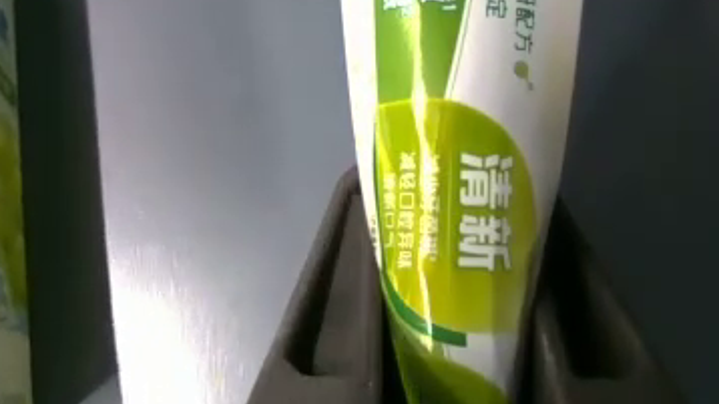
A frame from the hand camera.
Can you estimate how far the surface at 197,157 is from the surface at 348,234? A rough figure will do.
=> 9cm
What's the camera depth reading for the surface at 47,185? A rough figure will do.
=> 18cm
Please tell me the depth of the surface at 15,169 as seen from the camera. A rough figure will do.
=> 17cm
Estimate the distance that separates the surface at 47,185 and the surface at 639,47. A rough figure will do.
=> 18cm
